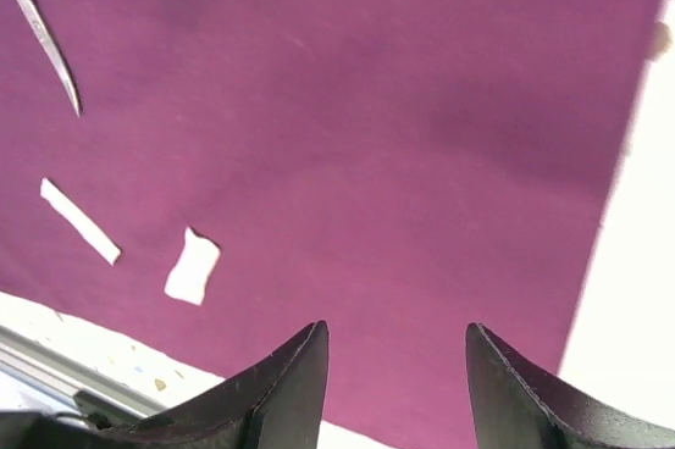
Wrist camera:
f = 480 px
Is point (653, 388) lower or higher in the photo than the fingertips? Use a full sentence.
Point (653, 388) is lower in the photo.
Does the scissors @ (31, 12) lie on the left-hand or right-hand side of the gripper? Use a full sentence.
The scissors @ (31, 12) is positioned to the gripper's left.
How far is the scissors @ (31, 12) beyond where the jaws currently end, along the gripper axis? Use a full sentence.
Along the tool axis, the scissors @ (31, 12) sits beyond the tool tip by 188 millimetres.
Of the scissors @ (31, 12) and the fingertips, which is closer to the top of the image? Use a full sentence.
The scissors @ (31, 12) is nearer the top of the image than the fingertips.
